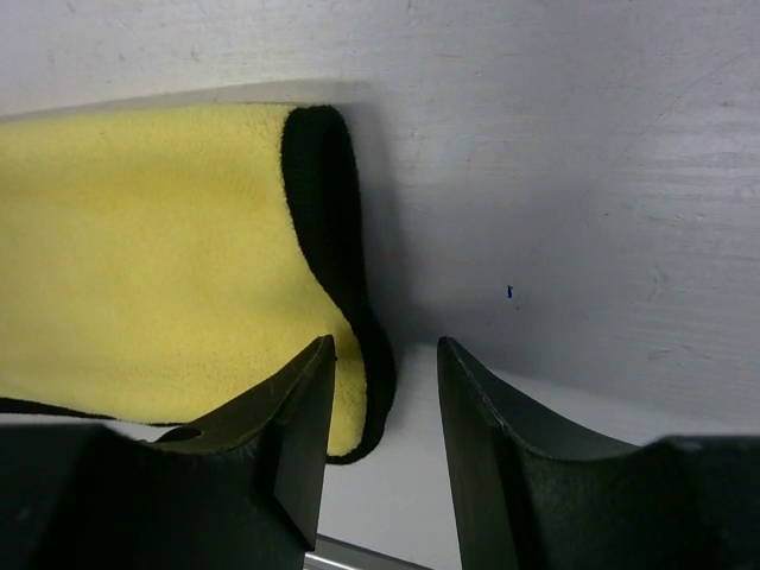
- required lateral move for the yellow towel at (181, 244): Left.
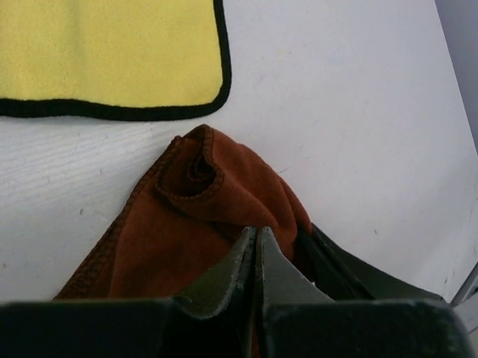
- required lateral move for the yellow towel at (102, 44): Left.
